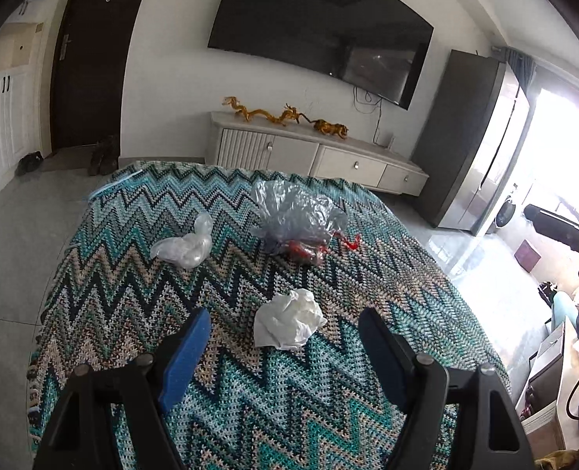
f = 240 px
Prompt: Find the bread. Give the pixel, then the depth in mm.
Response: no bread in this image

Prompt: Does the photo show a zigzag-patterned table cover? Write 1 for yes and 0 for no.
Response: 1

Prompt: Quick one: depth of the white TV cabinet at pixel [316, 155]? I need it in mm. Leave out the unit.
Response: 1426

